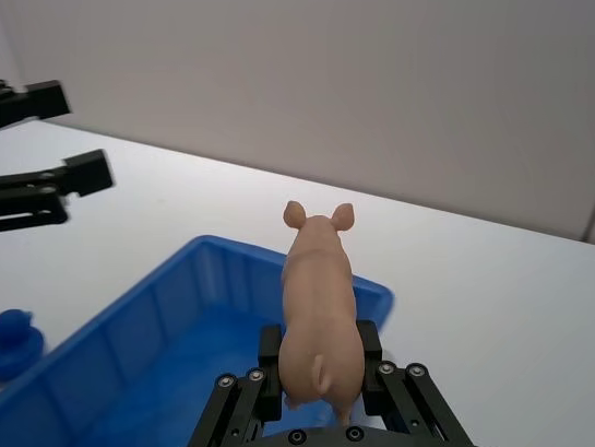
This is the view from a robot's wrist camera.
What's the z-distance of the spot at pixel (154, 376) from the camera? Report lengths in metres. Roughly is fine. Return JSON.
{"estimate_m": 0.34}
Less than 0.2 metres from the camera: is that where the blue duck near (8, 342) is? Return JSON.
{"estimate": false}
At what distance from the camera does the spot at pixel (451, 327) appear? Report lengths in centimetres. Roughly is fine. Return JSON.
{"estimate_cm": 38}
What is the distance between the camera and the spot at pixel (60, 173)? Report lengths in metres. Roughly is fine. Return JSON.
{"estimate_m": 0.20}
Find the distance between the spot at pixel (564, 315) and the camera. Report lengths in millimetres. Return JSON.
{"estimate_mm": 385}
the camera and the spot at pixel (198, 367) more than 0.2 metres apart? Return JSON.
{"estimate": true}
